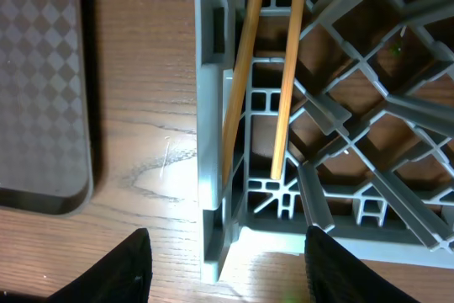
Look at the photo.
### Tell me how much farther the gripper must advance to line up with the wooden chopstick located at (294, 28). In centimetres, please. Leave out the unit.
11.5

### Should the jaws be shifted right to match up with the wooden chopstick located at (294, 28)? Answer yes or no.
yes

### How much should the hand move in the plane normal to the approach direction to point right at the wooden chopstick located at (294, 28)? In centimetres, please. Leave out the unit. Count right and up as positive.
4.0, 7.0

